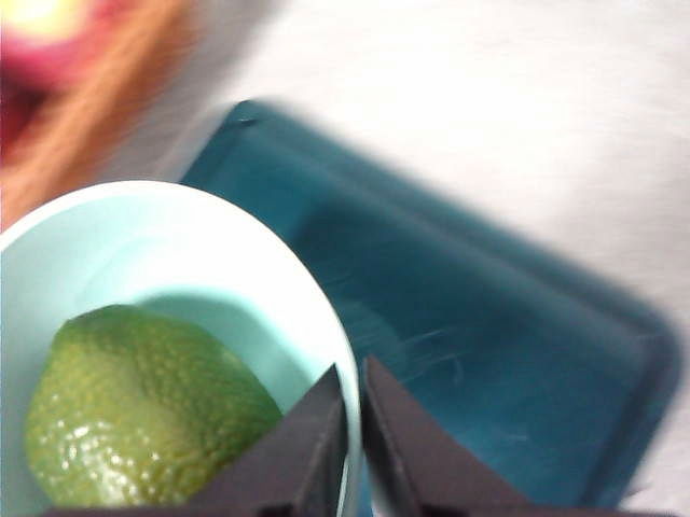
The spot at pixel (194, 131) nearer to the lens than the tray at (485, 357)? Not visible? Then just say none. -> No
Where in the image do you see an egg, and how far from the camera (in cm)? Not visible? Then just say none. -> none
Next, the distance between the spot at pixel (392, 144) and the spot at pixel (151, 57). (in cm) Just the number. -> 13.3
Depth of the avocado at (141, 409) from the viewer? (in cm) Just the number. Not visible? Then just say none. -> 10.2
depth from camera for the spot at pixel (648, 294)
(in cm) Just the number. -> 23.0
